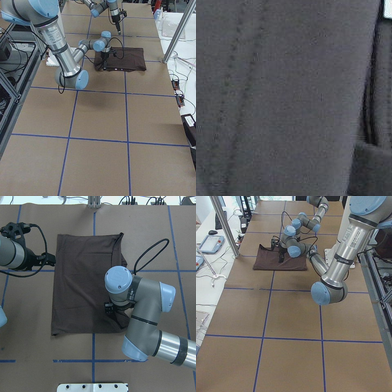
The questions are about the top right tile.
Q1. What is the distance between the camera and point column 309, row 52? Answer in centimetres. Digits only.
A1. 13.8

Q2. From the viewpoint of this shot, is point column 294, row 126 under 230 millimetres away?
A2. Yes.

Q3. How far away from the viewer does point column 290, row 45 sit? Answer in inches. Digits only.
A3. 5.4

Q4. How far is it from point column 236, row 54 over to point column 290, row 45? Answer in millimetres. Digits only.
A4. 16

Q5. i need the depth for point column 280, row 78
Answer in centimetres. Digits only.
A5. 13.8

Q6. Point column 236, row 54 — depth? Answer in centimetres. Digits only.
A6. 13.5

